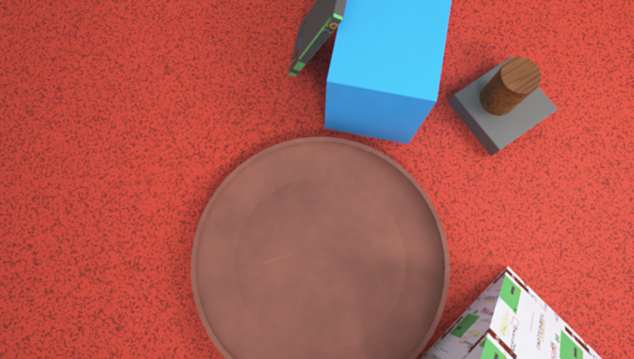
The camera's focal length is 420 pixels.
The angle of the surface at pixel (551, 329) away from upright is 43 degrees.
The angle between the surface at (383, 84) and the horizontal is 0 degrees.
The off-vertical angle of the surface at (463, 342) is 0 degrees.
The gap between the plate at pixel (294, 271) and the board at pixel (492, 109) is 6.8 centimetres.
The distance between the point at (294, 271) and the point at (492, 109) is 19.9 centimetres.
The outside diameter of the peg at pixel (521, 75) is 2.9 centimetres.
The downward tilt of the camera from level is 77 degrees.
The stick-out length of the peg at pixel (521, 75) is 4.1 centimetres.
